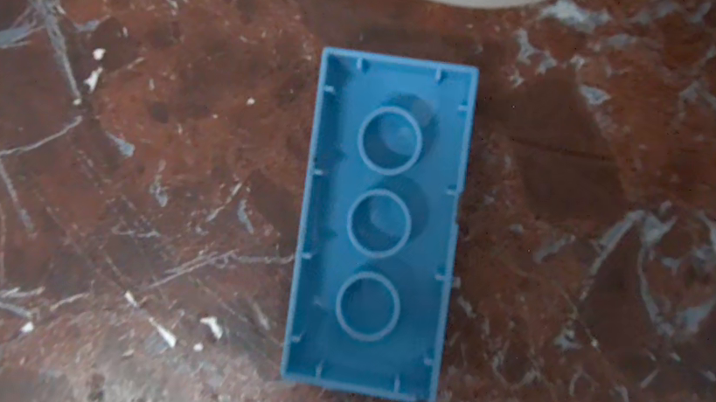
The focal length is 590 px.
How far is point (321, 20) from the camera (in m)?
0.134
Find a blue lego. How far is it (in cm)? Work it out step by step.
Location: (392, 113)
Edge pixels: (302, 216), (456, 236)
Apparent size = sqrt((456 - 302)^2 + (236 - 216)^2) = 155 px
Real size: about 3.2 cm
Distance = focal length * real size / apparent size = 590 * 3.2 / 155 = 12.2 cm
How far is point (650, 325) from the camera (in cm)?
12.8
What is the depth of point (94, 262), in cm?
13.7
